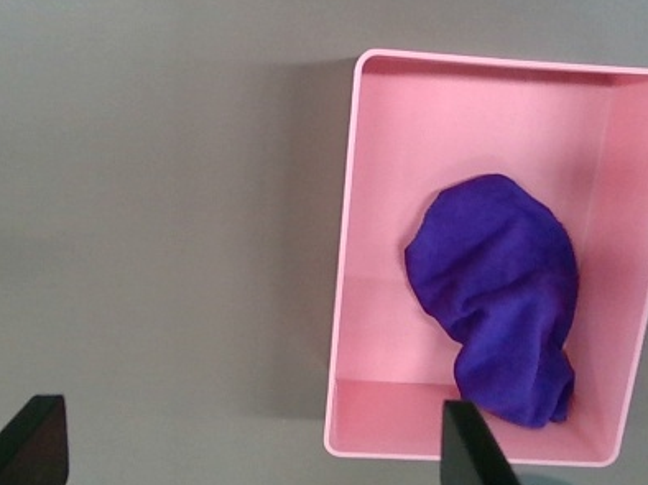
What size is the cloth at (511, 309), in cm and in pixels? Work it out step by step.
True size ≈ 23.1 cm
Endpoints: (454, 186), (563, 419)
Apparent size = √((563 - 454)² + (419 - 186)²) = 257 px
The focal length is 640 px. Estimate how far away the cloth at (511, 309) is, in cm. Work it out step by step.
Distance = focal length × true size / apparent size = 640 × 23.1 / 257 = 57.5 cm
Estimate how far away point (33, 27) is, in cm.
51.8
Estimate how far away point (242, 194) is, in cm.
55.5
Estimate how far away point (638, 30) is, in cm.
52.7
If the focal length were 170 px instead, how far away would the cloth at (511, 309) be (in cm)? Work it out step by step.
Distance = focal length × true size / apparent size = 170 × 23.1 / 257 = 15.3 cm
